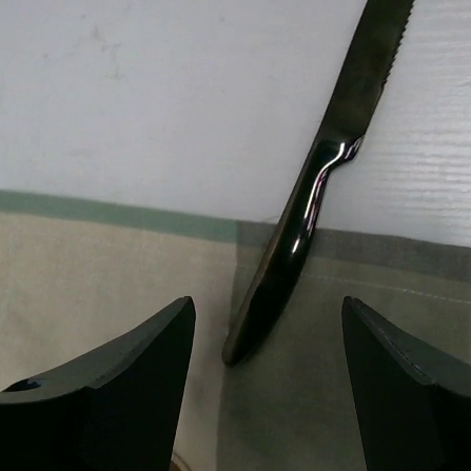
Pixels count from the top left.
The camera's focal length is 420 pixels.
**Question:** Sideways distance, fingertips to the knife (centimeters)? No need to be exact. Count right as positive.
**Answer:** +4

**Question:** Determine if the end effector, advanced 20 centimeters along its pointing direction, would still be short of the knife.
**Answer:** No.

